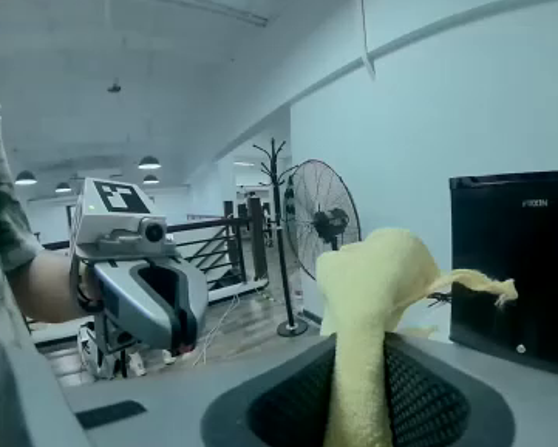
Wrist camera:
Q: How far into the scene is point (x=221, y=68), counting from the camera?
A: 358 cm
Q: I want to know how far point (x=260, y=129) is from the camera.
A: 286 cm
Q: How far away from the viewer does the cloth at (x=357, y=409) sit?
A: 8 cm
